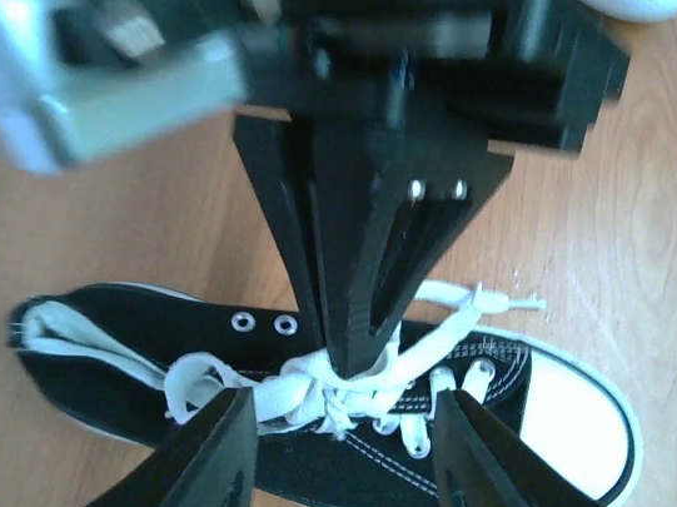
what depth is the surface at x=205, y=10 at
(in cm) 6.7 cm
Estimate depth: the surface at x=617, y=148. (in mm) 279 mm
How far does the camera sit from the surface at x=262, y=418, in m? 0.144 m
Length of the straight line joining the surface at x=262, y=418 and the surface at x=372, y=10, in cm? 11.1 cm
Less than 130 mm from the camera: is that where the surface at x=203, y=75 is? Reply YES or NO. YES
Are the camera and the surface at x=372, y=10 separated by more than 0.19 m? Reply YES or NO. NO
